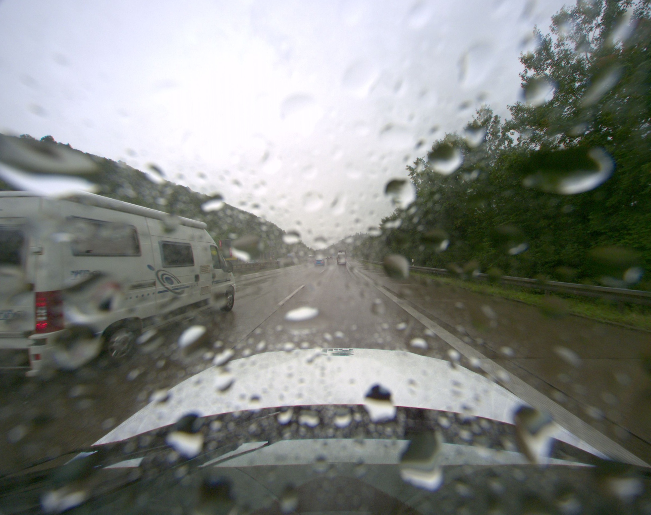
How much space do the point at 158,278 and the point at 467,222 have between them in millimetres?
21549

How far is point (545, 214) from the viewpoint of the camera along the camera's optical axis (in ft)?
40.7

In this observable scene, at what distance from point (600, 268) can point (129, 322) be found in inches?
567

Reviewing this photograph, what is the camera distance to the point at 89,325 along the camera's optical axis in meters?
3.08

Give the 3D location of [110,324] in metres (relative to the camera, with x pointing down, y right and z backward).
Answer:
(0.94, -3.05, -3.38)

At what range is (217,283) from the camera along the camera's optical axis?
604 centimetres

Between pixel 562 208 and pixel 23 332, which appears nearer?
pixel 23 332

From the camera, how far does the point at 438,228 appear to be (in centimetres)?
2314

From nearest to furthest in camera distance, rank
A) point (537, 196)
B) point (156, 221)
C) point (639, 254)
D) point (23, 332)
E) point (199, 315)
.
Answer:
point (23, 332)
point (156, 221)
point (199, 315)
point (639, 254)
point (537, 196)

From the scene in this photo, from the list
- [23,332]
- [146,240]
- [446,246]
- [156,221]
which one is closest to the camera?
[23,332]

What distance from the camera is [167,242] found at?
4654 millimetres

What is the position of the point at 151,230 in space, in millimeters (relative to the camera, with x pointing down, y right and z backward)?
(-440, -3180, -4331)

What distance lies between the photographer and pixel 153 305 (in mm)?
4185

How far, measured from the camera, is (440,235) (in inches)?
892

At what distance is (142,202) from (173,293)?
5.65 ft

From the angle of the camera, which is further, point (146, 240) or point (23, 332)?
point (146, 240)

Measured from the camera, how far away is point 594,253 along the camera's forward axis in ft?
29.7

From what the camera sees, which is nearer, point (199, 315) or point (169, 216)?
point (169, 216)

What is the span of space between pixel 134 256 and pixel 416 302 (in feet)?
24.2

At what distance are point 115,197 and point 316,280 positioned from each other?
43.3 ft

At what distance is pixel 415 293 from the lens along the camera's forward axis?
9797 millimetres

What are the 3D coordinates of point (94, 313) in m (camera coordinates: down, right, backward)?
(0.73, -3.04, -3.14)

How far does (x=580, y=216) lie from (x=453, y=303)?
8871 mm
